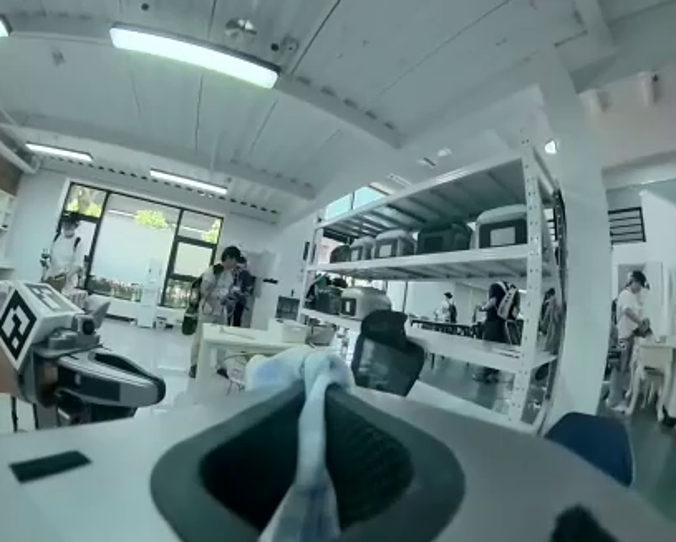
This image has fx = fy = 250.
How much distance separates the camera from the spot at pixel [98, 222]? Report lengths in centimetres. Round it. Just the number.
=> 366
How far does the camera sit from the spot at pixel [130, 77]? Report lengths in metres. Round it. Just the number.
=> 1.54
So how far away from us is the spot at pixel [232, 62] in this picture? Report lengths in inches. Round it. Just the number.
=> 48
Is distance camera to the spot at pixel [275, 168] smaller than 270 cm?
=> No.
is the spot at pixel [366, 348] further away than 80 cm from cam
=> Yes.
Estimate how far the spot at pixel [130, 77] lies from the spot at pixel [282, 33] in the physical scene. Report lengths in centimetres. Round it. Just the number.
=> 164
